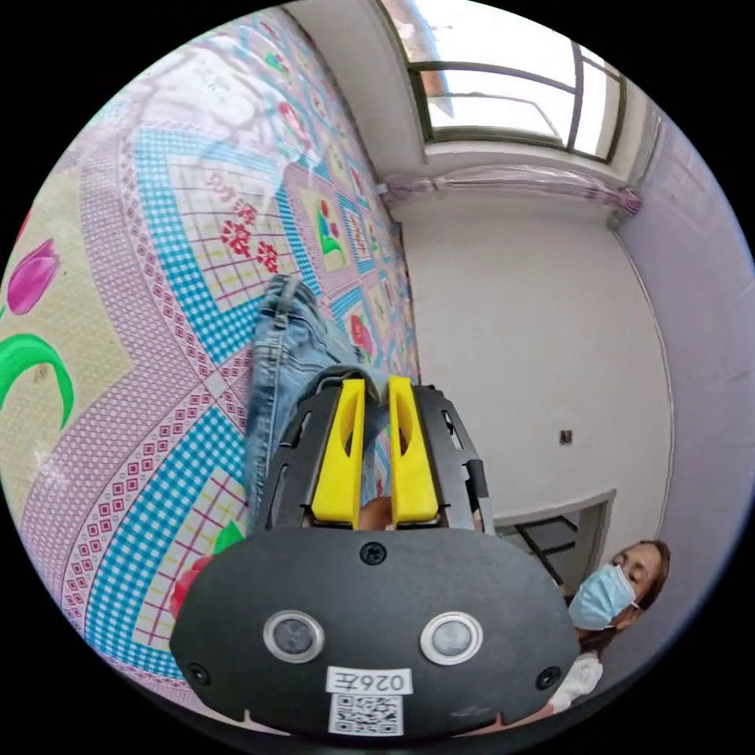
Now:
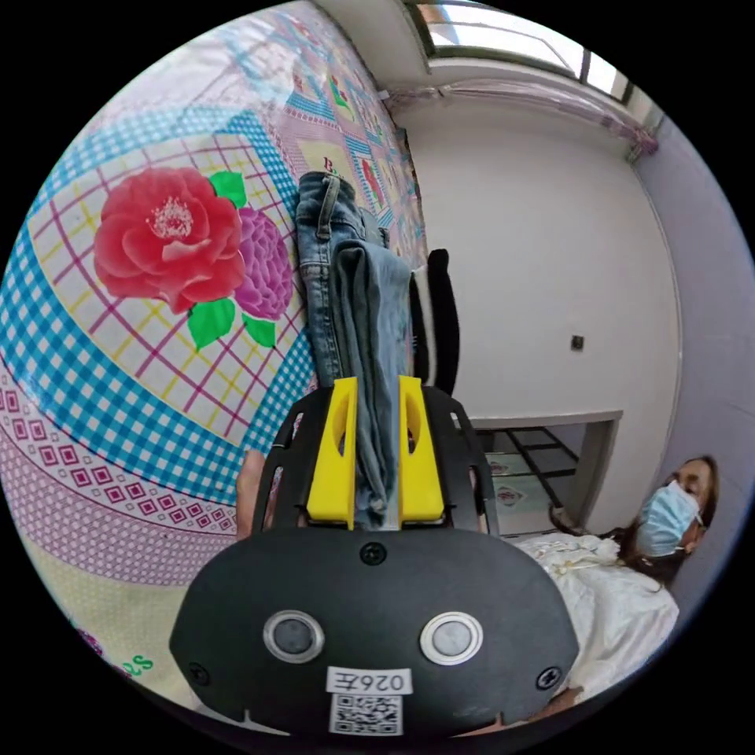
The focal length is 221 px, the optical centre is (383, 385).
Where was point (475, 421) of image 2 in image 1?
hidden
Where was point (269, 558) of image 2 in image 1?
on the gripper
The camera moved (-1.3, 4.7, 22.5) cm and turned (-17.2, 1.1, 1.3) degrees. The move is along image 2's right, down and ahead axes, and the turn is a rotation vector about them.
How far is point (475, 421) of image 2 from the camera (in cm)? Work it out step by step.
Same point in image 1: hidden, so can't triangulate
Estimated depth ≈ 130.2 cm
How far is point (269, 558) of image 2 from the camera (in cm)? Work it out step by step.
Same point in image 1: it moves with the camera, so can't triangulate
Estimated depth ≈ 4.2 cm
